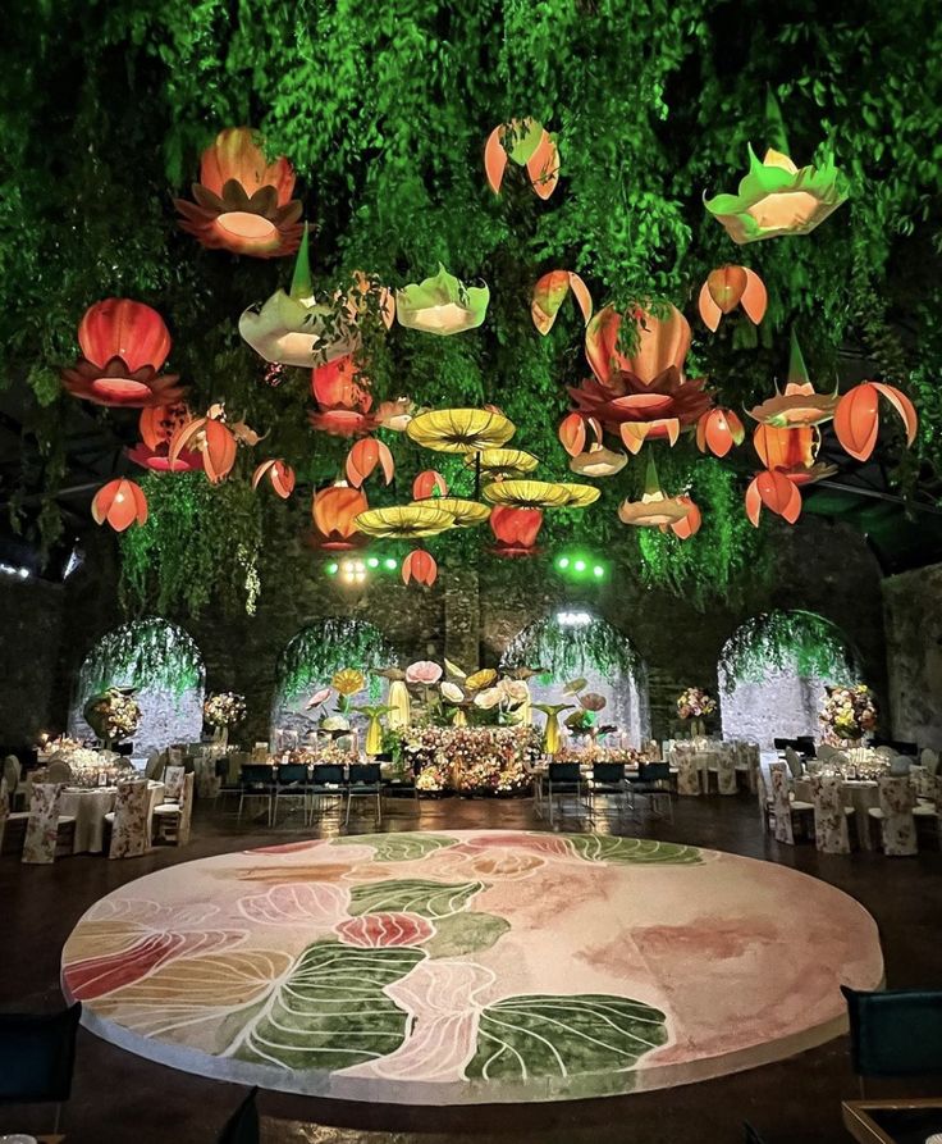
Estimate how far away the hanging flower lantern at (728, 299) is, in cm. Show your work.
Opposite edges: (697, 300), (767, 299)
Physical size ≈ 30.6 cm
Size in the image = sqrt((767 - 697)^2 + (300 - 299)^2) = 70 px
Focal length ≈ 770 px
Distance = focal length * physical size / size in the image = 770 * 30.6 / 70 = 336.6 cm
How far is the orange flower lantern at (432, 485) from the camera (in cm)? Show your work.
Opposite edges: (412, 487), (447, 487)
Physical size ≈ 29.4 cm
Size in the image = 447 - 412 = 35 px
Distance = focal length * physical size / size in the image = 770 * 29.4 / 35 = 646.8 cm
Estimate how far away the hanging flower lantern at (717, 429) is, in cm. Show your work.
Opposite edges: (720, 408), (720, 458)
Physical size ≈ 29.0 cm
Size in the image = 458 - 408 = 50 px
Distance = focal length * physical size / size in the image = 770 * 29.0 / 50 = 446.6 cm
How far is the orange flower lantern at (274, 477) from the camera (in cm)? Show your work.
Opposite edges: (254, 471), (295, 486)
Physical size ≈ 30.5 cm
Size in the image = sqrt((295 - 254)^2 + (486 - 471)^2) = 44 px
Distance = focal length * physical size / size in the image = 770 * 30.5 / 44 = 533.8 cm
